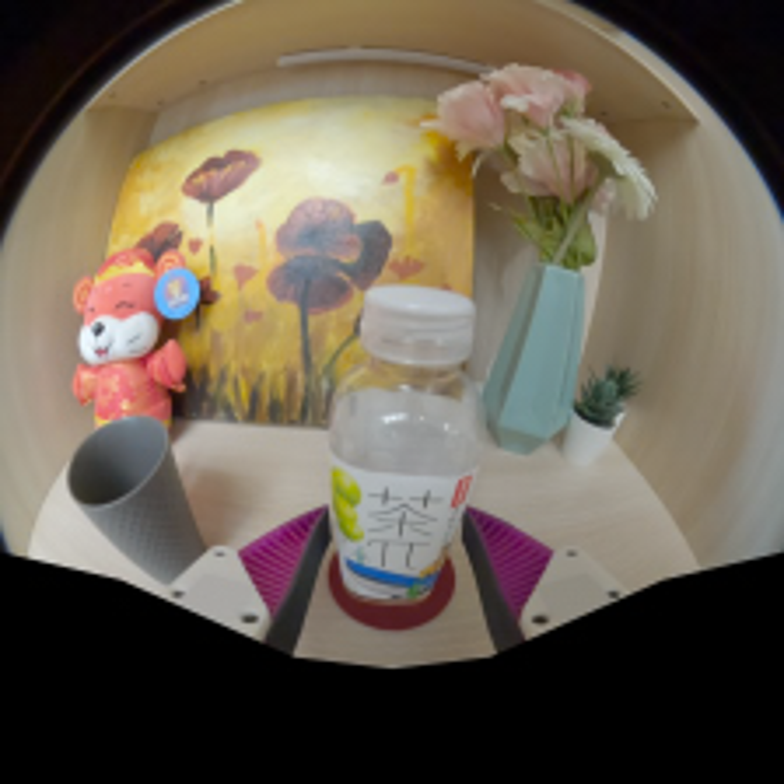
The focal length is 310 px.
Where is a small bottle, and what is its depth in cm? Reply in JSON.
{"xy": [407, 425], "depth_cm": 10.2}
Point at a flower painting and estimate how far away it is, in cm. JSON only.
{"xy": [285, 215], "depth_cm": 26.3}
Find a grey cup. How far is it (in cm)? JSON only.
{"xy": [148, 516], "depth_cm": 11.1}
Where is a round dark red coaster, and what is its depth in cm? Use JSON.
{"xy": [379, 617], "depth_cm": 15.8}
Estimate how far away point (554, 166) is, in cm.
18.0
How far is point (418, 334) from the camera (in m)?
0.092
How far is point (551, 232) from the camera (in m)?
0.226
